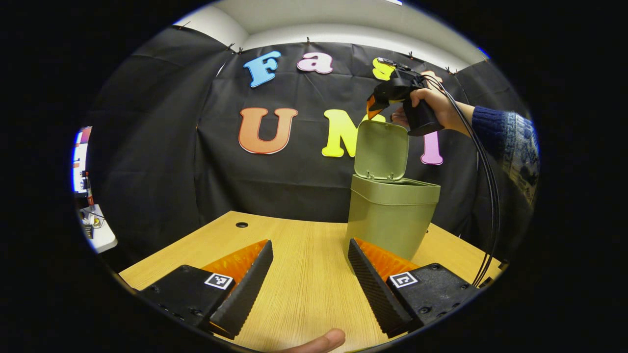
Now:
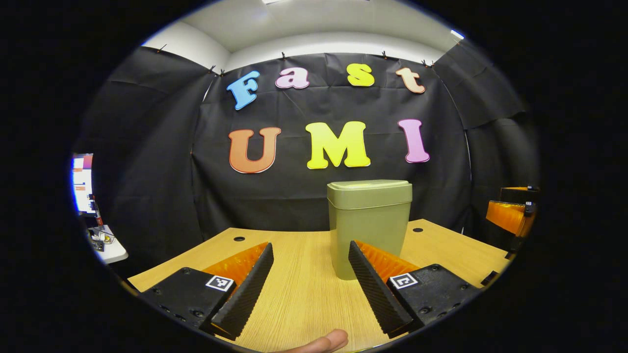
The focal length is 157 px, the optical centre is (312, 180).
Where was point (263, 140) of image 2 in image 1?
[278, 121]
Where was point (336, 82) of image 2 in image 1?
[360, 73]
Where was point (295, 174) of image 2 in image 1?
[308, 159]
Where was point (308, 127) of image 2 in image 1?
[327, 113]
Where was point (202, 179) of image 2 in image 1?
[206, 157]
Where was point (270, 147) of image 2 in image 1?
[284, 128]
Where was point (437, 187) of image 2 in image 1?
[444, 191]
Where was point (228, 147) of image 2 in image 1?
[238, 125]
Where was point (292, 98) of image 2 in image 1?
[313, 82]
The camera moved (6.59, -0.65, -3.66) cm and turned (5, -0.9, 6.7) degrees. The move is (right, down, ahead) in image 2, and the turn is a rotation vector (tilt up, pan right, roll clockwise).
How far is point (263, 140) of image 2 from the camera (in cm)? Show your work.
In image 1: (278, 121)
Lens distortion: too large to triangulate
Estimated depth ~ 78.3 cm
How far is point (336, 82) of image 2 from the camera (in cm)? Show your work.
In image 1: (360, 73)
Lens distortion: too large to triangulate
Estimated depth ~ 76.8 cm
